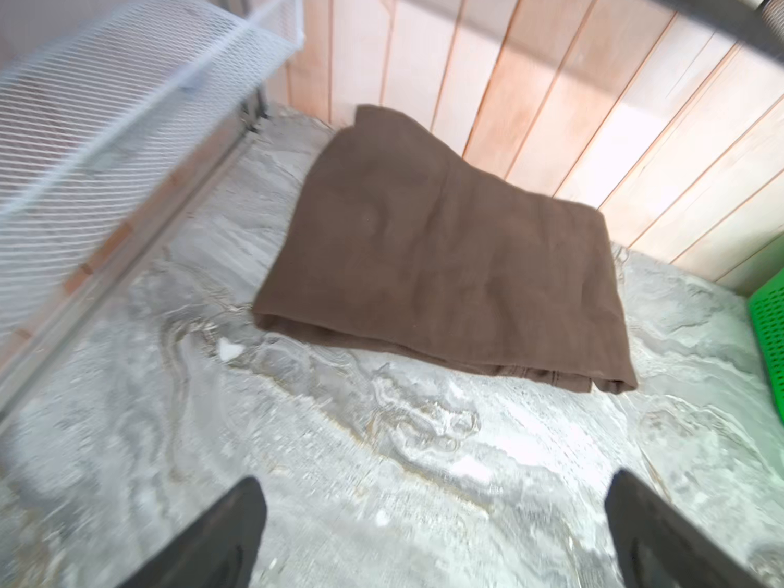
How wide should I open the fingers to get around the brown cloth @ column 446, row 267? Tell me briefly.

Close to 8 inches.

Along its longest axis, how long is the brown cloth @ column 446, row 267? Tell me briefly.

About 13 inches, I think.

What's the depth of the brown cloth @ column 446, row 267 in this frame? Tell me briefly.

Looks like 14 inches.

